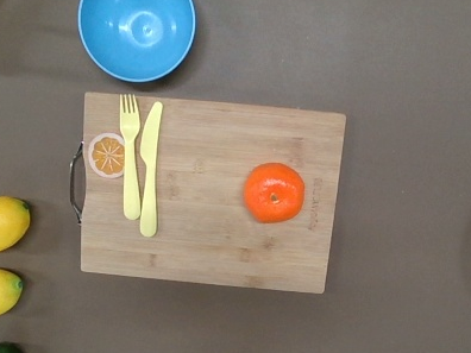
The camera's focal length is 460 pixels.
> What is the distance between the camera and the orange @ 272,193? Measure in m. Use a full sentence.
From where the picture was taken, the orange @ 272,193 is about 0.532 meters away.
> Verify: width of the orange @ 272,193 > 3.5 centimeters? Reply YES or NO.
YES
